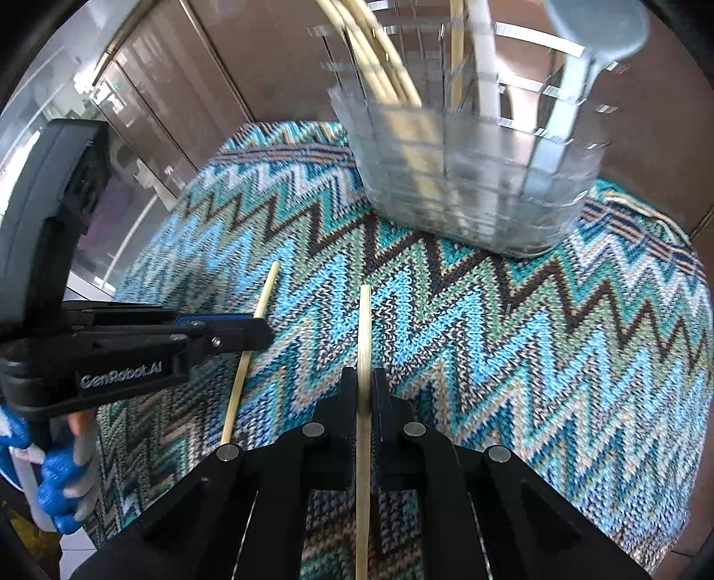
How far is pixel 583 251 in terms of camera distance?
142mm

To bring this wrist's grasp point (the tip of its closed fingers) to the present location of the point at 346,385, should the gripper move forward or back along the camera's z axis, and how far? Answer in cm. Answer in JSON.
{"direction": "back", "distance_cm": 2.5}

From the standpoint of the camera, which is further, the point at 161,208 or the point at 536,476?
the point at 161,208

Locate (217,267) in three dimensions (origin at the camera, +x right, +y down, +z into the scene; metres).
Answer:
(-0.119, -0.030, 0.201)

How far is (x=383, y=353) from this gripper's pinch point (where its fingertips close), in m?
0.025

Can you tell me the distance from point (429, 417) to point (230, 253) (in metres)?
0.188

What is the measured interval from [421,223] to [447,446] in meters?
0.134

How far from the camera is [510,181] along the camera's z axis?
10.3 cm

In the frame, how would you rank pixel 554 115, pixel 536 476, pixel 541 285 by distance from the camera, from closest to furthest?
1. pixel 536 476
2. pixel 554 115
3. pixel 541 285

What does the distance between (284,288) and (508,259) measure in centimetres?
14.9

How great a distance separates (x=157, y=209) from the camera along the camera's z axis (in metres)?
0.792

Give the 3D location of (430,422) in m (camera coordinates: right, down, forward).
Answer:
(0.035, 0.061, 0.129)

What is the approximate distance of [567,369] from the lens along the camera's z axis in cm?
12.1

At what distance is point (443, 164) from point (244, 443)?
190 mm

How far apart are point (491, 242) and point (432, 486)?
0.138 metres

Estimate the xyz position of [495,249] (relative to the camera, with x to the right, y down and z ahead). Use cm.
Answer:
(8.1, -3.4, 15.3)

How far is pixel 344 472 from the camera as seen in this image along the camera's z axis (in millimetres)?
65

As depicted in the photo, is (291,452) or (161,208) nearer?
(291,452)

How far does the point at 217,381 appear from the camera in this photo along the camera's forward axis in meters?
0.163

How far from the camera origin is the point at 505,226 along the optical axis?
131 millimetres

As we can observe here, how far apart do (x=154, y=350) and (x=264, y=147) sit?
266mm

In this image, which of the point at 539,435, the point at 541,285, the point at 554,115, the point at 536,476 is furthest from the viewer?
the point at 541,285

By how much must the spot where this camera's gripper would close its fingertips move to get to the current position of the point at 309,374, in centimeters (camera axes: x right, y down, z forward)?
(-3.2, 0.4, 2.4)

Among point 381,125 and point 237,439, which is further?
point 237,439

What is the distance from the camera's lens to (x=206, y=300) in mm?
190

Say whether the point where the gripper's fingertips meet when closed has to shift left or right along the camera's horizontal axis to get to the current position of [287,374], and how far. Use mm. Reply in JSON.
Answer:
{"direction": "left", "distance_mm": 46}

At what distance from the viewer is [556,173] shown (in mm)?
86
